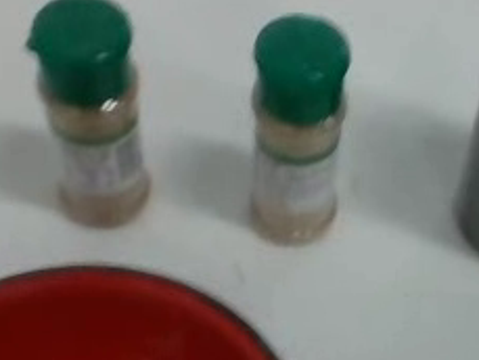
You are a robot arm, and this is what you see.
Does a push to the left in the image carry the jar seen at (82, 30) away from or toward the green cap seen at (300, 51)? away from
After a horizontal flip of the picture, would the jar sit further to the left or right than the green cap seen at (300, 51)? right
